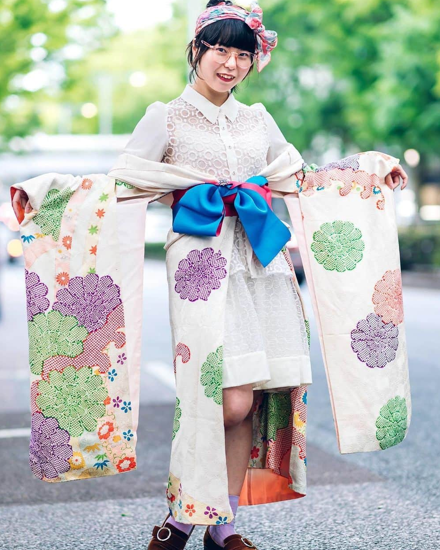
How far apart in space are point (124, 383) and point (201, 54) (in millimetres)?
1215

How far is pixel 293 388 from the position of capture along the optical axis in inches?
137

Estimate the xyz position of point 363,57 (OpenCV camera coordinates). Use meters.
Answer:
(3.72, -5.64, 24.33)

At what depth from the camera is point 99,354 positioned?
3.36 m

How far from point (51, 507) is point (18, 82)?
56.6 ft

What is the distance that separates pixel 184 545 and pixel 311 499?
3.67 ft

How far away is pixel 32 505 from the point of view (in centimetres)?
440

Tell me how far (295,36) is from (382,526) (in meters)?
24.6

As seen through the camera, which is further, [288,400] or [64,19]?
[64,19]

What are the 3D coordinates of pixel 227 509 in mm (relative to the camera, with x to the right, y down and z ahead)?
(27, 810, 3224)

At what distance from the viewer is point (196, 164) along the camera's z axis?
11.1 ft

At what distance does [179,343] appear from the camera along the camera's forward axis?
3327 mm

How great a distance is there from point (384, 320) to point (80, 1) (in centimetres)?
1511

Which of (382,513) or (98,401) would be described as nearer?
(98,401)

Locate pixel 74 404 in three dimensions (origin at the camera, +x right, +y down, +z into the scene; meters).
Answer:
(-0.52, 0.46, 3.33)

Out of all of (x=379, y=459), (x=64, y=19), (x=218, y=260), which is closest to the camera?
(x=218, y=260)

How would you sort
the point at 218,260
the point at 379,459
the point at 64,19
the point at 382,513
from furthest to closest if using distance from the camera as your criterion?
the point at 64,19
the point at 379,459
the point at 382,513
the point at 218,260

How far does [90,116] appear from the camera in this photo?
185 feet

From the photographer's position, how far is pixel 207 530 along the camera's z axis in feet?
11.5

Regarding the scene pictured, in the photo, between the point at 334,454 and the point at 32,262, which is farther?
the point at 334,454

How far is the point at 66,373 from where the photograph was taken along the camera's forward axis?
132 inches

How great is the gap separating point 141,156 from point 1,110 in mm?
20185

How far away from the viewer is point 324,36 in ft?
81.9
